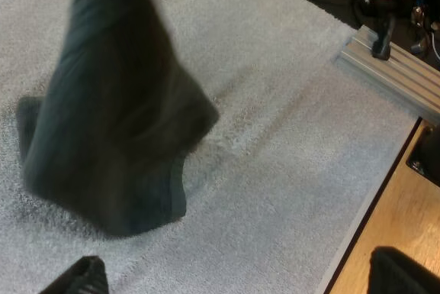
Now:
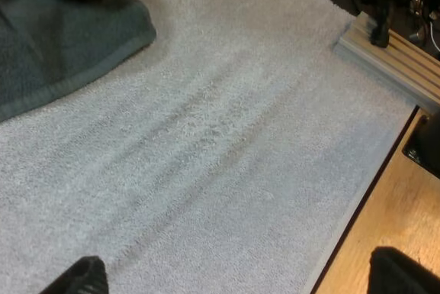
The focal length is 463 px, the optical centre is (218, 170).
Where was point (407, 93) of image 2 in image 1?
[410, 105]
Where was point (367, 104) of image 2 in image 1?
[370, 116]
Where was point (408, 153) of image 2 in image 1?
[412, 165]
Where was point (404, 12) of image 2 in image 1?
[405, 23]
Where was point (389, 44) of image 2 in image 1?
[390, 57]
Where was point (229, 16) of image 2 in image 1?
[231, 32]
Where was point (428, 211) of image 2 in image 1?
[433, 222]
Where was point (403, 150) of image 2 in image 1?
[406, 161]
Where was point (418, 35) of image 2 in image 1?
[419, 46]
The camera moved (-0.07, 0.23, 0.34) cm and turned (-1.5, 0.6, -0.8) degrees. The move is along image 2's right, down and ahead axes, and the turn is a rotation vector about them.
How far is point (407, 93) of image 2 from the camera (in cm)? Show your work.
Match in image 1: (410, 105)
Lens distortion: small
With the camera's turn undone = (410, 105) rotated by (1.5, -0.6, 0.8) degrees = (406, 96)
Shift in y = 96 - 93 = 3 px, too small to triangulate
Estimated depth ≈ 55.4 cm
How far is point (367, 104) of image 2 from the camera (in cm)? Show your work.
Match in image 1: (370, 116)
Lens distortion: small
With the camera's turn undone = (370, 116) rotated by (1.5, -0.6, 0.8) degrees = (366, 106)
Shift in y = 106 - 104 = 2 px, too small to triangulate
Estimated depth ≈ 53.4 cm
